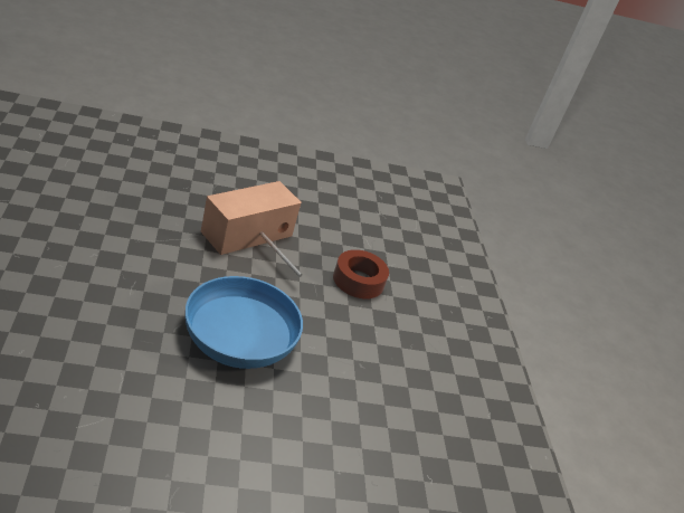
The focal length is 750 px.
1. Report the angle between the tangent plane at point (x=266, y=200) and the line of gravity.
90°
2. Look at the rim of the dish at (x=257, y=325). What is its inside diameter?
3.8 in
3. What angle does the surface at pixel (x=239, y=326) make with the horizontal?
0°
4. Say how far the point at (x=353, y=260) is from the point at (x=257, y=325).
5.6 in
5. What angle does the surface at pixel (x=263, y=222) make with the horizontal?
90°
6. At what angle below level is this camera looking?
36°
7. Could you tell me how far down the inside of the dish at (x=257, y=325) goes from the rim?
0.7 in
